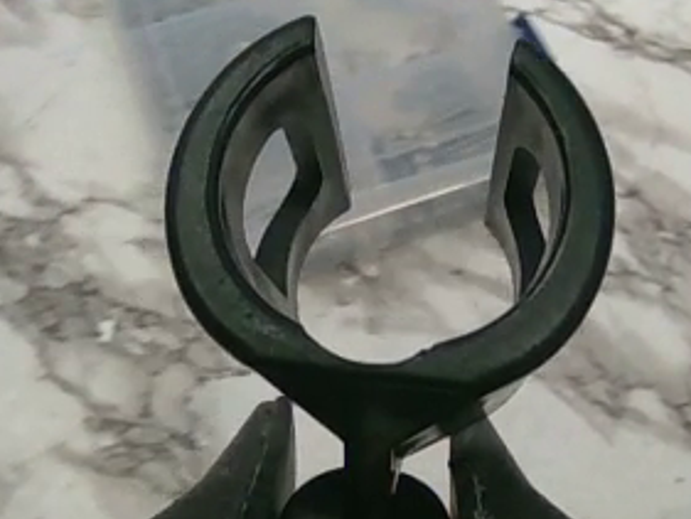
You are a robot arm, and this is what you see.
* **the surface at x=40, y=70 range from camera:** 41 cm
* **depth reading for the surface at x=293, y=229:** 13 cm
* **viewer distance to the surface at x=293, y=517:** 12 cm
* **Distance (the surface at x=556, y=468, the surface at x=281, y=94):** 24 cm
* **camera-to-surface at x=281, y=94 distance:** 10 cm
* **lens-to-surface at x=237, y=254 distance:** 9 cm
